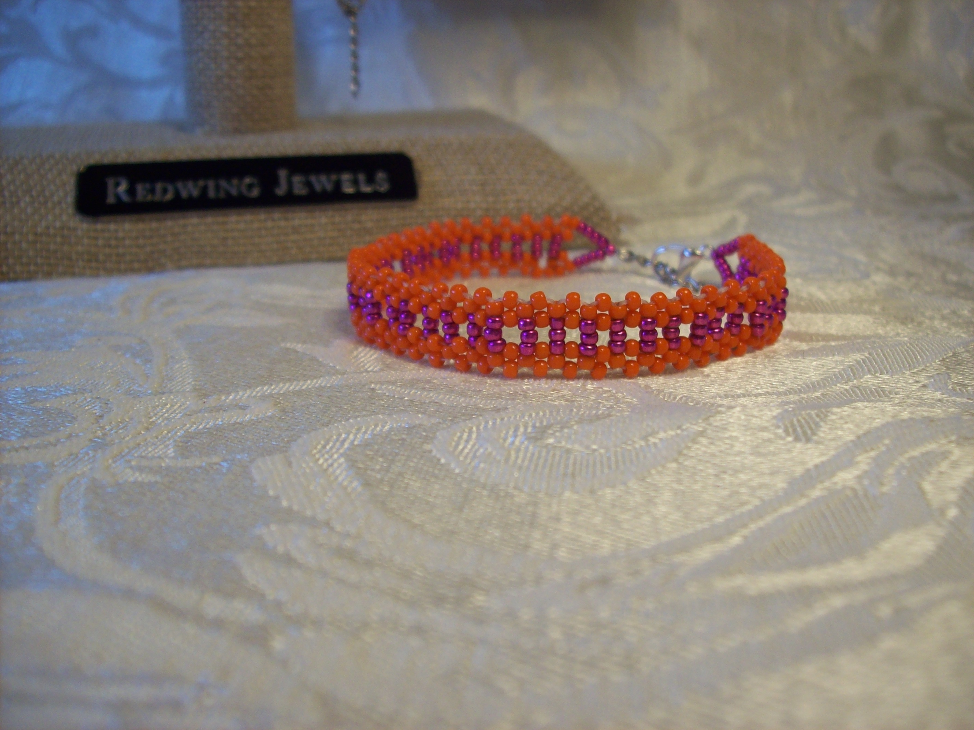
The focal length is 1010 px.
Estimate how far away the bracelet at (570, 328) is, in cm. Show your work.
Edges: (349, 295), (786, 295)
Actual size ≈ 6.4 cm
Size in the image = 786 - 349 = 437 px
Distance from the camera = focal length × actual size / size in the image = 1010 × 6.4 / 437 = 14.8 cm
